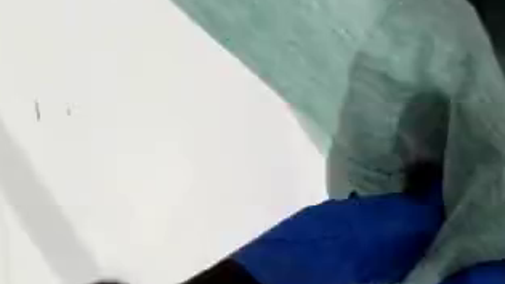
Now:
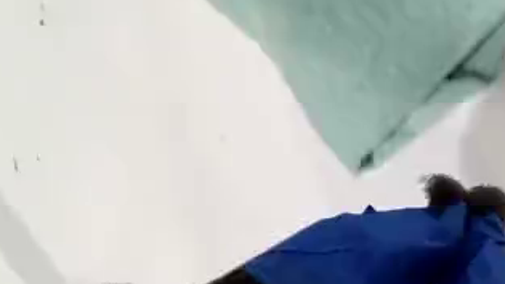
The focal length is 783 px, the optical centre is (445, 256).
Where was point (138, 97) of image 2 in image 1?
[208, 86]
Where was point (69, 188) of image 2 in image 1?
[106, 168]
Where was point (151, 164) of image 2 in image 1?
[219, 169]
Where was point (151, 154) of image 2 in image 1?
[220, 158]
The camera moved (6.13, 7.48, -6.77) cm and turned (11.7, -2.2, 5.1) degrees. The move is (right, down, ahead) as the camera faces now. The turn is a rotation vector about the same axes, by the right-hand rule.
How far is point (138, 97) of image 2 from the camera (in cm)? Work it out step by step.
Same point in image 1: (208, 86)
Lens distortion: small
With the camera's turn undone = (208, 86) rotated by (-11.7, 2.2, -5.1) degrees = (238, 269)
Shift in y = 269 - 97 = 172 px
Pixels from centre = 269 - 256 = 13 px
Depth = (focal length × move down - pixels from centre × move ahead) / shift = (783 × 7.48 - 13 × (-6.77)) / 172 = (5856.84 - (-88.01)) / 172 = 5944.85 / 172 = 34.6 cm
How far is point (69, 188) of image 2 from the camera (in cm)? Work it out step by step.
Same point in image 1: (106, 168)
Lens distortion: small
With the camera's turn undone = (106, 168) rotated by (-11.7, 2.2, -5.1) degrees = (141, 357)
Shift in y = 357 - 188 = 169 px
Pixels from centre = 357 - 256 = 101 px
Depth = (focal length × move down - pixels from centre × move ahead) / shift = (783 × 7.48 - 101 × (-6.77)) / 169 = (5856.84 - (-683.77)) / 169 = 6540.61 / 169 = 38.7 cm
